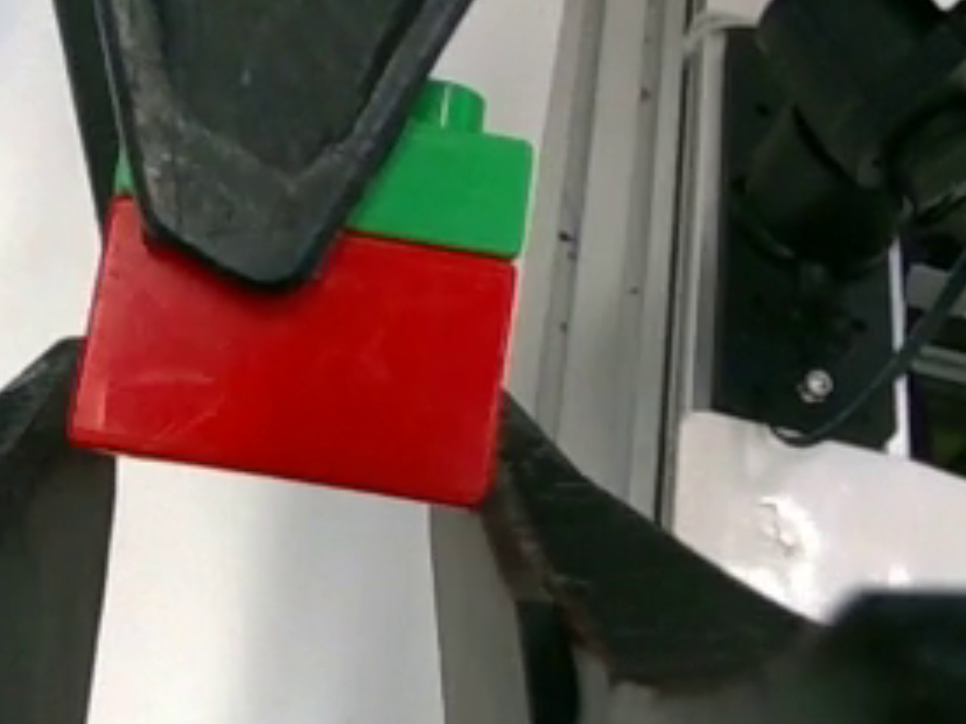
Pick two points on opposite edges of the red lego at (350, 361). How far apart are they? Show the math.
Real size: about 3.2 cm
Endpoints: (93, 320), (497, 385)
Size in pixels = sqrt((497 - 93)^2 + (385 - 320)^2) = 409 px
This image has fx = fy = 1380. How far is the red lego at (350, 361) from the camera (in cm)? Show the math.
Distance from the camera = focal length * real size / size in pixels = 1380 * 3.2 / 409 = 10.8 cm
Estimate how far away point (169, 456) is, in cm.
10.4
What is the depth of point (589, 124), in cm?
60.8
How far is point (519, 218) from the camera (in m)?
0.109
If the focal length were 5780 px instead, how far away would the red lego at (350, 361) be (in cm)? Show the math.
Distance from the camera = focal length * real size / size in pixels = 5780 * 3.2 / 409 = 45.2 cm
